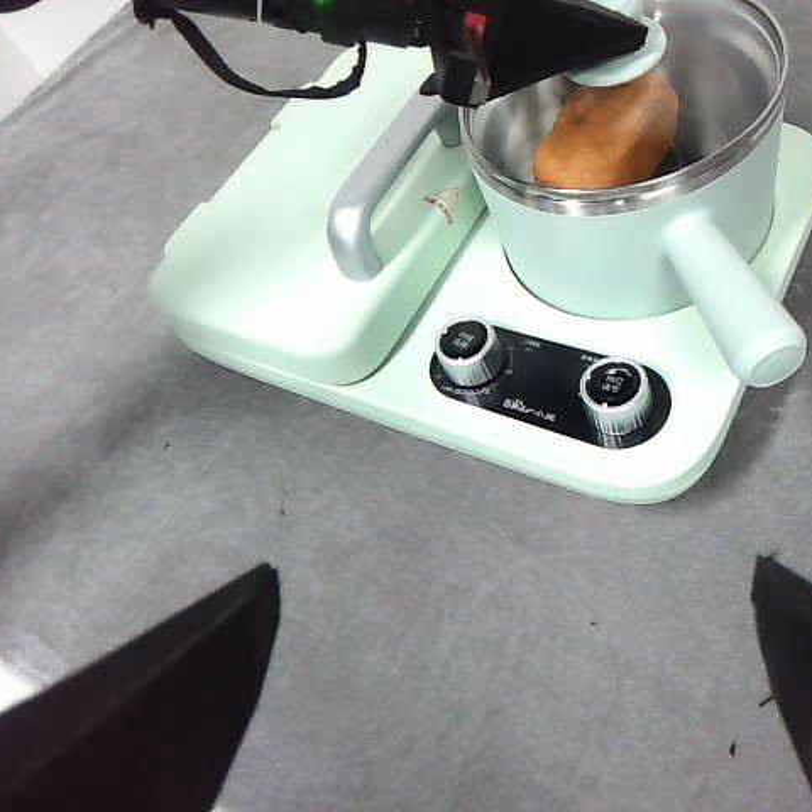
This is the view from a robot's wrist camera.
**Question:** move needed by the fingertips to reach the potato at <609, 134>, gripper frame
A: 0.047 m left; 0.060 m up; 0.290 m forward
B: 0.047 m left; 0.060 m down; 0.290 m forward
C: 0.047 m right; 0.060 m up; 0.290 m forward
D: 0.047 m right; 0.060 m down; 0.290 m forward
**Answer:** C

